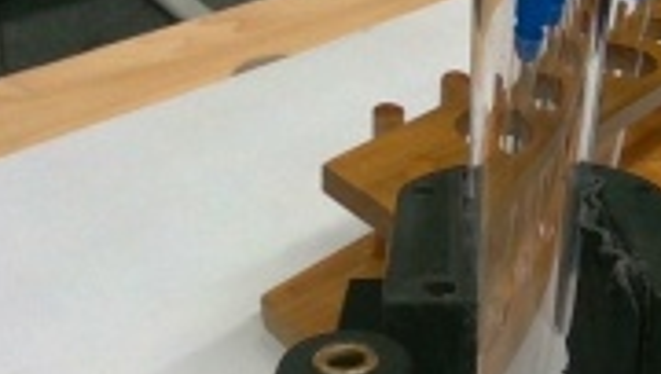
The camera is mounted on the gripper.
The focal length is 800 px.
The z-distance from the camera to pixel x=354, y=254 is 27.5 centimetres.
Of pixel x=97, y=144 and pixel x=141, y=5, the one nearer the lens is pixel x=97, y=144.
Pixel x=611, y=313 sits 8.0 centimetres from the camera.
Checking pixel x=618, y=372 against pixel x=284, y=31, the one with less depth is pixel x=618, y=372.
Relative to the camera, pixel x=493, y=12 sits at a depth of 6.6 centimetres.
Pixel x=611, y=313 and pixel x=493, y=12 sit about 3.4 centimetres from each other.
